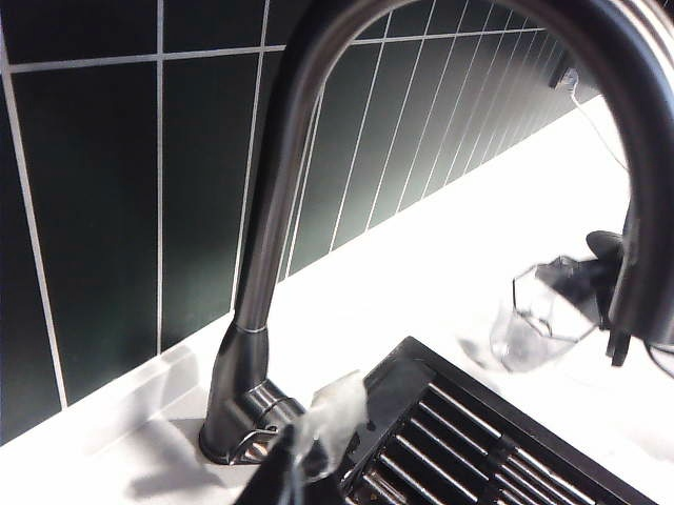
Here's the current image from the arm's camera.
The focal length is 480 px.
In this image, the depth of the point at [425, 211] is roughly 734 mm.
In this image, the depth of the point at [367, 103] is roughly 460 mm.
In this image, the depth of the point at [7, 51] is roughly 200 mm.
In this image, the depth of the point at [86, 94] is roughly 237 mm.
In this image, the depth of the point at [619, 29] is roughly 133 mm.
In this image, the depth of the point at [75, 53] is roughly 223 mm.
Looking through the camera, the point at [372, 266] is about 663 mm away.
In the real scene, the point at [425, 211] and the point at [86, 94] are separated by 557 mm, point to point.
